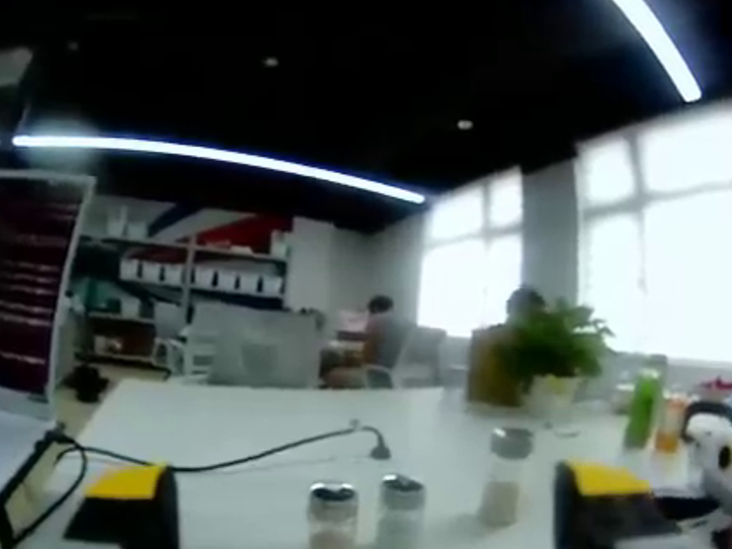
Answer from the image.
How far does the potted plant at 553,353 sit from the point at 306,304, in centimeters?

Somewhere around 443.5 centimeters.

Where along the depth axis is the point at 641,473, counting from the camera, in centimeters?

That's 44.6 centimeters.

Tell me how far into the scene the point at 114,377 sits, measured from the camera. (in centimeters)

326.5 centimeters or so.

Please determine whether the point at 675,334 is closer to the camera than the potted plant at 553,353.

No

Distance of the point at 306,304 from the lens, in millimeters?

Maybe 5154 millimeters.

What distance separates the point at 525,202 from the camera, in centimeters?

It's about 311.6 centimeters away.

